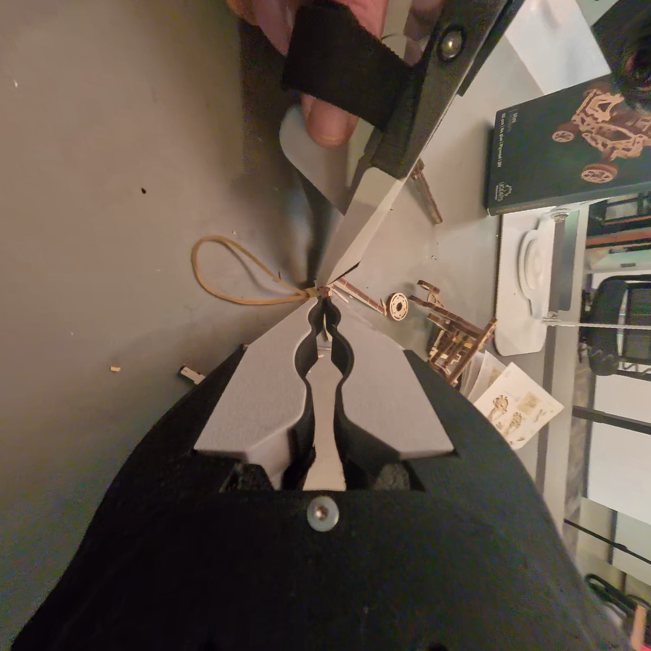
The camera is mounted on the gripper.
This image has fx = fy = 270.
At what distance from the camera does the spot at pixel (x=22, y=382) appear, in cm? About 9 cm.
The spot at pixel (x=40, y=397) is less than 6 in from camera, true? Yes.
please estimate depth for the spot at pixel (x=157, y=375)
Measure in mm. About 118 mm.
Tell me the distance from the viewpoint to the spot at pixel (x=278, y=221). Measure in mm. About 147 mm.
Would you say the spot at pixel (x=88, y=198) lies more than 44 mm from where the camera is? Yes.
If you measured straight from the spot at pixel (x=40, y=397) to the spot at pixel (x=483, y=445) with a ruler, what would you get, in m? About 0.14 m.
